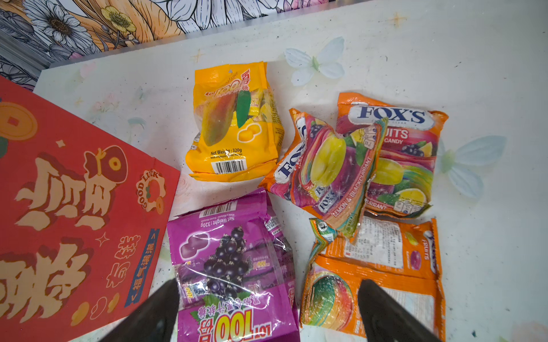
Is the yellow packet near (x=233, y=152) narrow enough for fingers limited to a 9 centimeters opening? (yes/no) no
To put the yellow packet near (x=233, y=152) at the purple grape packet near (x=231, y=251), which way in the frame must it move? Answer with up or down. down
